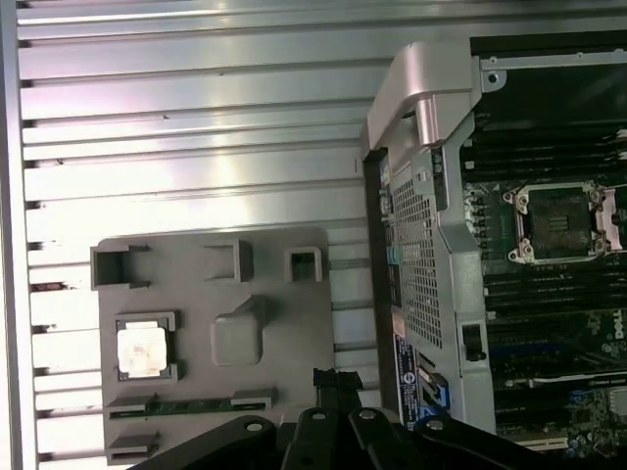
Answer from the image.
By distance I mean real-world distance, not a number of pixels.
Input: Next, the distance between point (509, 99) and point (296, 164). Round it. Reply in plain English.
Output: The straight-line distance between point (509, 99) and point (296, 164) is 7 in.
Input: Say which is nearer to the lens: point (475, 38) or point (530, 317). Reply in plain English.
Output: Between point (475, 38) and point (530, 317), the one more in the foreground is point (475, 38).
Input: I'd like the distance from the camera to point (564, 215). Round it. Reply in plain English.
Output: From the viewpoint of this photo, point (564, 215) is 14 in away.
Input: I want the depth gap: how far behind point (509, 99) is point (549, 216)? Round it. Reply in plain English.
Output: The extra depth of point (549, 216) over point (509, 99) is 3 in.
Input: Point (426, 191) or point (296, 164): which one is nearer the camera? Reply in plain English.
Output: Comparing point (426, 191) and point (296, 164), the smaller distance from the camera belongs to point (426, 191).
Input: In three-dimensional space, how far apart are point (530, 317) and point (564, 215)? Round it. Reply in plain English.
Output: Taking depth into account, point (530, 317) and point (564, 215) are 4 in apart.
